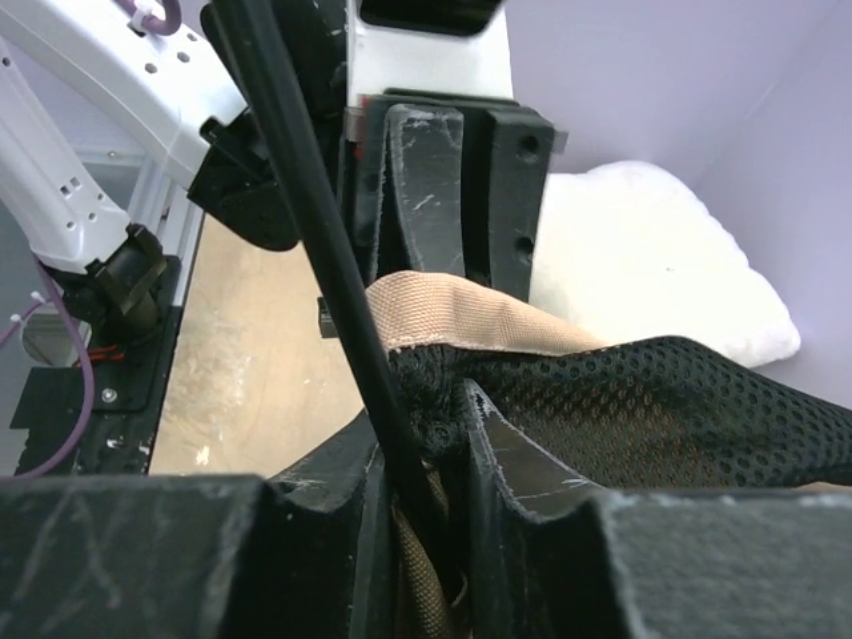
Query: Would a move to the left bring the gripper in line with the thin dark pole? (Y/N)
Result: Y
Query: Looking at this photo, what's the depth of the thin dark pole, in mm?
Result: 66 mm from the camera.
